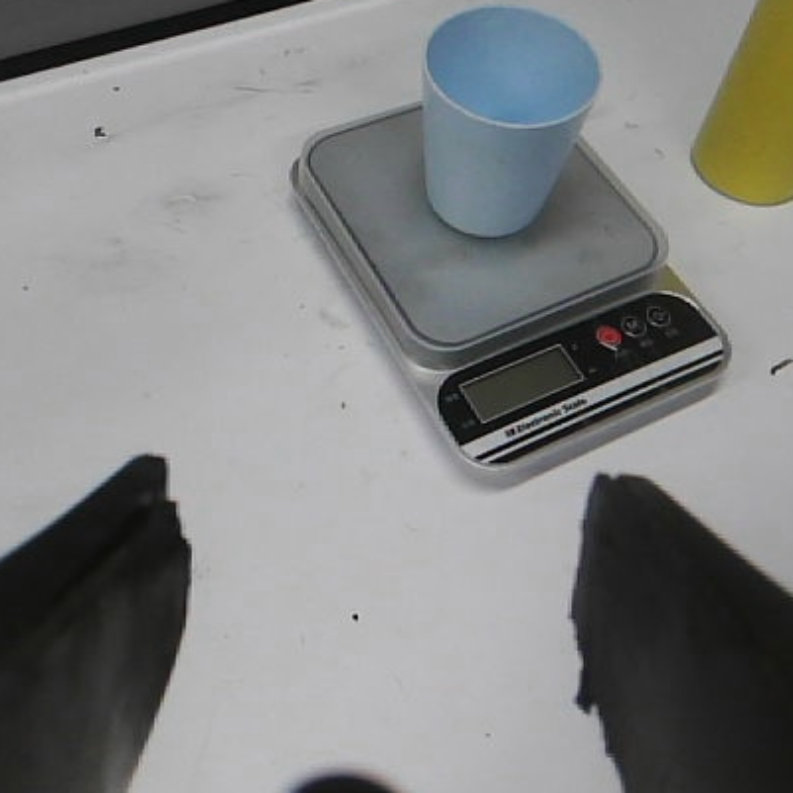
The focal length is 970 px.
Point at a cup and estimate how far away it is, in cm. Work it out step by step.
Location: (509, 72)
Opposite edges: (512, 6), (512, 232)
Apparent size = 232 - 6 = 226 px
Physical size ≈ 9.9 cm
Depth = focal length * physical size / apparent size = 970 * 9.9 / 226 = 42.5 cm
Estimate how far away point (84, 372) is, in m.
0.441
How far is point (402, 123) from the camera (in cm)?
49.8
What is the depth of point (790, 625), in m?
0.082
